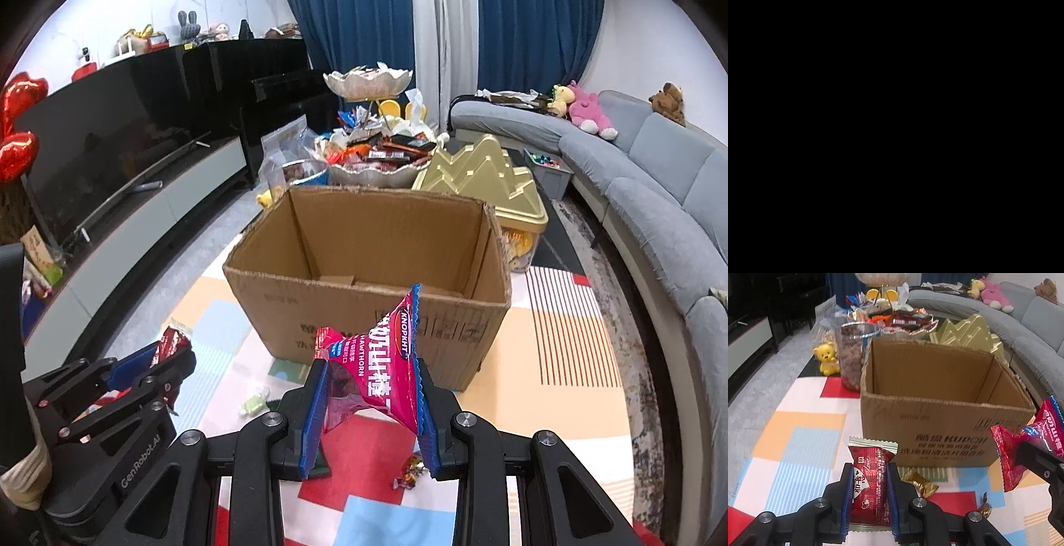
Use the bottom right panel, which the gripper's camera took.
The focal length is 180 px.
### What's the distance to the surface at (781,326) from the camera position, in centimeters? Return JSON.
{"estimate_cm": 153.4}

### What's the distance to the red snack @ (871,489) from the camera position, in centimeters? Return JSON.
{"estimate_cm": 10.1}

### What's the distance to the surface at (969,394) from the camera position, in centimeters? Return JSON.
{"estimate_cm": 36.4}

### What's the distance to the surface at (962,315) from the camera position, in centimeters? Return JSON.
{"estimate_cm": 166.7}

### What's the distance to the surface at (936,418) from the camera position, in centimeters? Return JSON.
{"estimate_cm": 20.1}

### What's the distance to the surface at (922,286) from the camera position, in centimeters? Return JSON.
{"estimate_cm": 182.7}

